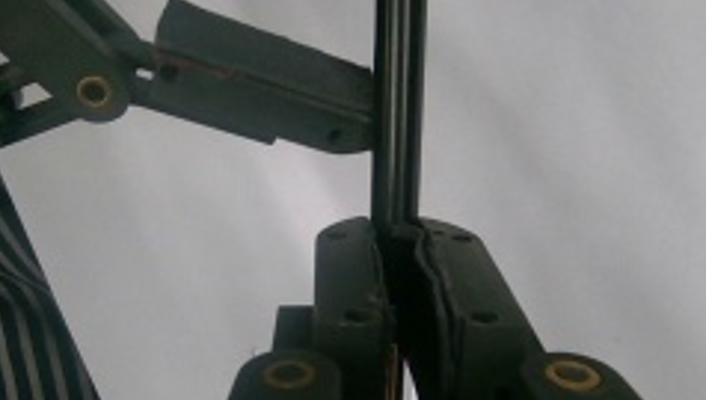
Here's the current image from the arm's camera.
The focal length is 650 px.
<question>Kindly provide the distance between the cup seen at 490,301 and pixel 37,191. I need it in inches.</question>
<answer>No cup in view, so I can't say.</answer>
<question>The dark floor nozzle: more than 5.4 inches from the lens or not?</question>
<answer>No dark floor nozzle in view, so I can't say.</answer>
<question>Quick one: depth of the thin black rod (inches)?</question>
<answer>3.4 inches</answer>
